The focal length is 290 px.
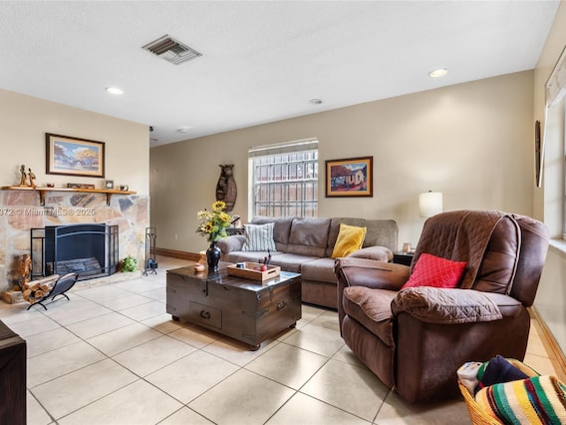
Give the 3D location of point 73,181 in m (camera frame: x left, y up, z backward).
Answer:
(2.94, 0.44, -4.16)

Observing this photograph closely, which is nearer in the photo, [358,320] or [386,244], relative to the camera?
[358,320]

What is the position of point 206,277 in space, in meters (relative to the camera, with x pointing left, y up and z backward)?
(0.65, -0.56, -2.52)

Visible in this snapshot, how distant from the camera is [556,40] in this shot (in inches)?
85.9

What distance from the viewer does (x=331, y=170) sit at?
13.9ft

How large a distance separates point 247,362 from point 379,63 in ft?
9.43

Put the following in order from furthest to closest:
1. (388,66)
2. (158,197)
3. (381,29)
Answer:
(158,197) > (388,66) > (381,29)

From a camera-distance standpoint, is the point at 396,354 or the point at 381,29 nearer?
the point at 396,354

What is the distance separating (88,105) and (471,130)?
485cm

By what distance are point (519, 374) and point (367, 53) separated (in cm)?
258

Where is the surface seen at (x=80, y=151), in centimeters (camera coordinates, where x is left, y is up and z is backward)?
(286, 86, -419)

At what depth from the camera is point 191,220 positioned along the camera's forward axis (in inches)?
236

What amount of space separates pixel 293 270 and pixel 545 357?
85.3 inches

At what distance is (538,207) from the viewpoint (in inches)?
108

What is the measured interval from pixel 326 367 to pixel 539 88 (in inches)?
124

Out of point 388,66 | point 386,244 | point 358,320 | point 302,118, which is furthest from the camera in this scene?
point 302,118

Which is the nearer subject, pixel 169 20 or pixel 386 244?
pixel 169 20

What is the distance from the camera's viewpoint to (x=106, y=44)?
100 inches

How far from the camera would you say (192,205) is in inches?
236

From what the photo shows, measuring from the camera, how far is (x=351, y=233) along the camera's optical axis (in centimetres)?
350

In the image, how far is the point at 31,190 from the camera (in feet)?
12.0

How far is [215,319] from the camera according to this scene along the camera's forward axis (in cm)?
239

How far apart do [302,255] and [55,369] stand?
259 cm
